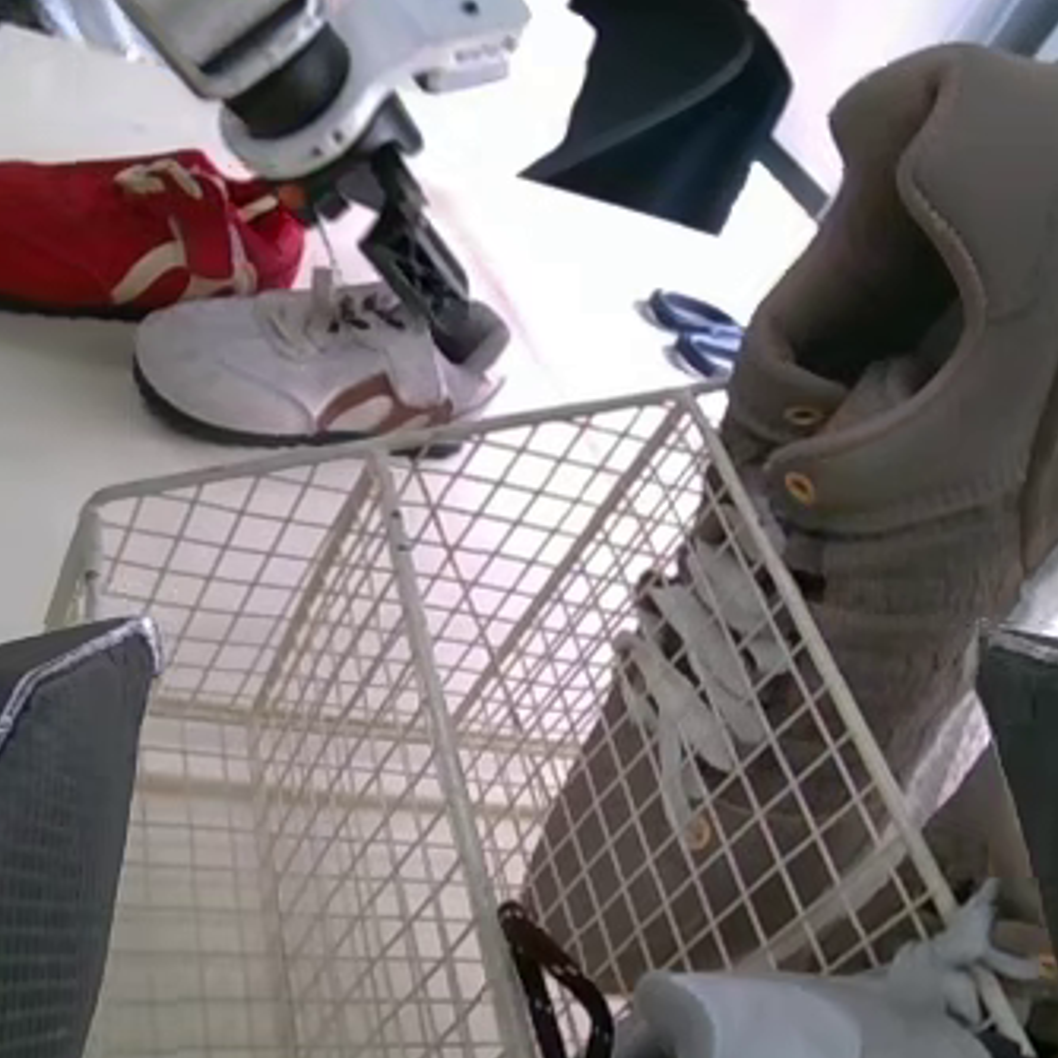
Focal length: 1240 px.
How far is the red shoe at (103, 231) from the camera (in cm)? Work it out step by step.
Real span ≈ 6.5 cm
Edges: (99, 162), (110, 317)
Span in pixels = √((110 - 99)² + (317 - 162)²) = 155 px
Distance from the camera = focal length · real span / span in pixels = 1240 · 6.5 / 155 = 52.0 cm
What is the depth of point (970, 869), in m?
0.221
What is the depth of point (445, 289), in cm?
50.9
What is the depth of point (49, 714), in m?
0.080
